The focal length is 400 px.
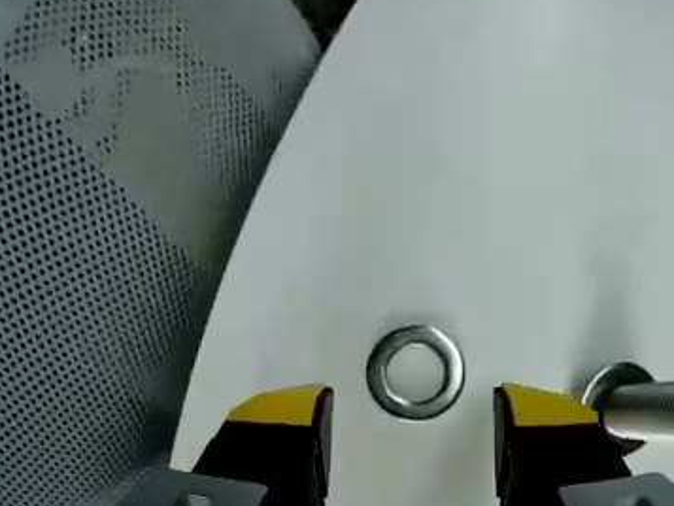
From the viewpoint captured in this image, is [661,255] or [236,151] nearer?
[661,255]

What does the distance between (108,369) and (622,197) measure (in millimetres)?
243

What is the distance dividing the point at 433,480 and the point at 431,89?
0.177 metres

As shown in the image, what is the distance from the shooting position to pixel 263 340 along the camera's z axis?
0.158m

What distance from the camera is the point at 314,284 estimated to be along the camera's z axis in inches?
6.39

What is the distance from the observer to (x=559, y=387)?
13.1 centimetres

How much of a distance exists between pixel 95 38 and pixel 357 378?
0.164 metres

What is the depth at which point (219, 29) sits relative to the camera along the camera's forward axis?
159 mm

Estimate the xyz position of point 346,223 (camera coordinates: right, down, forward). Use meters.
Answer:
(0.004, -0.012, 0.168)

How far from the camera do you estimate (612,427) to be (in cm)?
10.3

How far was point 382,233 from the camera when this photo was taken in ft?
0.539

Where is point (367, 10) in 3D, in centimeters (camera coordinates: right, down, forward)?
(1.5, -14.8, 21.3)

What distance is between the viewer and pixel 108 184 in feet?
0.454

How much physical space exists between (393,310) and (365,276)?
0.059ft

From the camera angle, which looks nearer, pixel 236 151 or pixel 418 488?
pixel 418 488

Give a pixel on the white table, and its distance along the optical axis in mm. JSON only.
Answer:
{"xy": [599, 140], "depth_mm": 161}

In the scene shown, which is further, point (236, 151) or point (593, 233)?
point (236, 151)

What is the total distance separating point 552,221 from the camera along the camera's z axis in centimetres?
15.3
